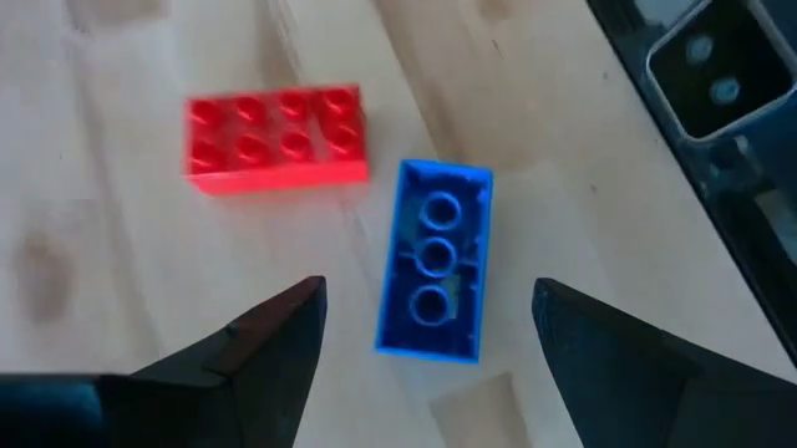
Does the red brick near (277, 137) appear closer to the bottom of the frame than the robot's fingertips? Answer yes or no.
No.
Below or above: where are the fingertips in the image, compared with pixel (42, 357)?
The fingertips appear above pixel (42, 357) in the image.
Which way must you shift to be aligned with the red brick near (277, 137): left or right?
Looks like left.
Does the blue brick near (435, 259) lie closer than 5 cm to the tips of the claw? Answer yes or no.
Yes.
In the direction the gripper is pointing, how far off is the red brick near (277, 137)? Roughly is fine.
5 cm along the approach axis.
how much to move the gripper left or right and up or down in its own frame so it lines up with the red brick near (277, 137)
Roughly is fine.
Move 5 cm to the left and 4 cm up.
